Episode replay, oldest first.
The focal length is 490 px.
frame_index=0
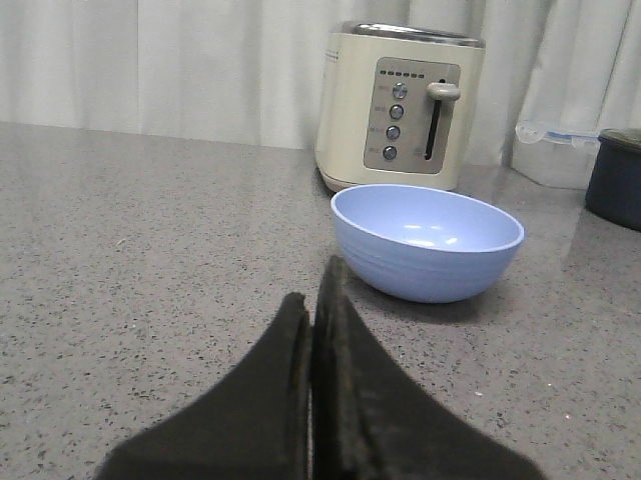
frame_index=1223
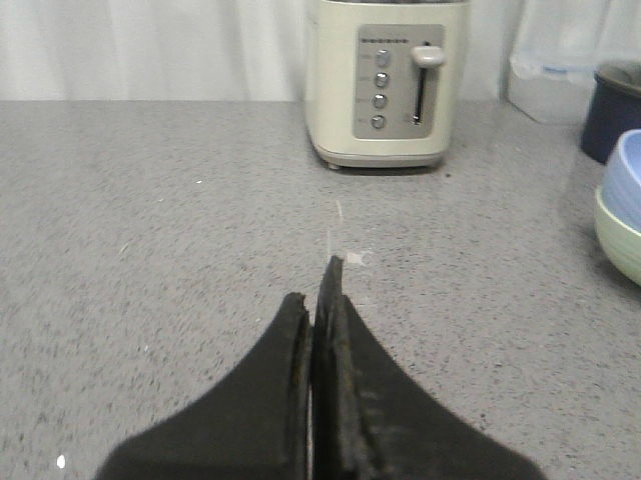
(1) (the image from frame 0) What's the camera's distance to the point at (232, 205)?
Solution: 492 millimetres
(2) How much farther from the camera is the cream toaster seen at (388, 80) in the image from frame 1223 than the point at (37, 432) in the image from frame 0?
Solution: 267 millimetres
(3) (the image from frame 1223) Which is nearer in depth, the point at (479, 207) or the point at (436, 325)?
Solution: the point at (436, 325)
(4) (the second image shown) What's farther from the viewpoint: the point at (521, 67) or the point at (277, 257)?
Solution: the point at (521, 67)
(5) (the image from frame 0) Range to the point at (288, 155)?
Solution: 730 millimetres
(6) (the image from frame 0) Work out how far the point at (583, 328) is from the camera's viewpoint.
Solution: 332 millimetres
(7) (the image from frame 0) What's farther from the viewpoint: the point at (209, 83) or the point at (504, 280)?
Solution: the point at (209, 83)
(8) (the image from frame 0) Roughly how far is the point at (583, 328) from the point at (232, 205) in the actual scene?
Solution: 321 millimetres
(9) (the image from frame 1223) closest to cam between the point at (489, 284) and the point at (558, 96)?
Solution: the point at (489, 284)
